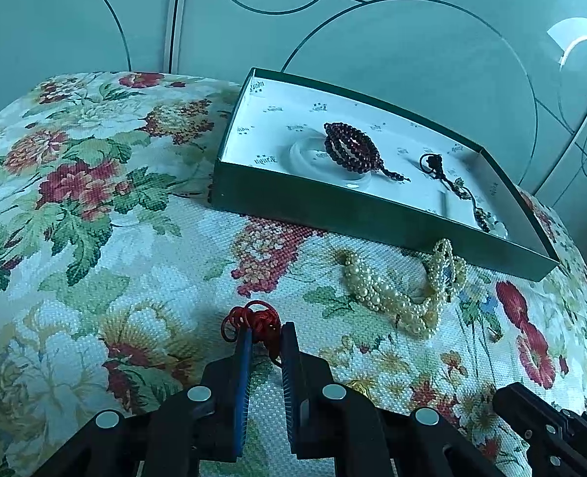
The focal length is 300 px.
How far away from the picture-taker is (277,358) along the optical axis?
0.123 m

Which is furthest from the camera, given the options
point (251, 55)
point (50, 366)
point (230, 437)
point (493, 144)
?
point (493, 144)

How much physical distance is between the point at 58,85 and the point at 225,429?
437 mm

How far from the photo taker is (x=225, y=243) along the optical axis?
164 mm

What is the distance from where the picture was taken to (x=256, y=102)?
30.6cm

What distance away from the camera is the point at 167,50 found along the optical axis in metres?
0.341

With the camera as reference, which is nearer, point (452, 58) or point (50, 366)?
point (50, 366)

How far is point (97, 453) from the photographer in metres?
0.041

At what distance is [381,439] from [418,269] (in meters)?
0.158

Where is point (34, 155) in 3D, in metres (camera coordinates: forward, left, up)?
(0.174, 0.212, 0.075)

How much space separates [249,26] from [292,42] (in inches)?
2.45

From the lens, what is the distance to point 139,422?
0.192 ft

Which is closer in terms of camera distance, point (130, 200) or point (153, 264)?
point (153, 264)

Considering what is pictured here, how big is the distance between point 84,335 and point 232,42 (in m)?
0.392

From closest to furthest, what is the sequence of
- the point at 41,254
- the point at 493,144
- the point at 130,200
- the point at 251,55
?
1. the point at 41,254
2. the point at 130,200
3. the point at 251,55
4. the point at 493,144

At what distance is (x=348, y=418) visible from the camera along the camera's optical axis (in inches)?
2.39

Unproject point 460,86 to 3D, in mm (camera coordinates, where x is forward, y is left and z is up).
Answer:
(364, -257, 234)

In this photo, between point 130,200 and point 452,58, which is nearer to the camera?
point 130,200

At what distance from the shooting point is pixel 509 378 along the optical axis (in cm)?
15.2

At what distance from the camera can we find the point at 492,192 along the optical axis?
1.090 feet

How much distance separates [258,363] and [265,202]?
9.1 centimetres

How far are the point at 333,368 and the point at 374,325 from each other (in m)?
0.037

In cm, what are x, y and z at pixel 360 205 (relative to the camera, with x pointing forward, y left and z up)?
(17.5, -4.0, 2.0)
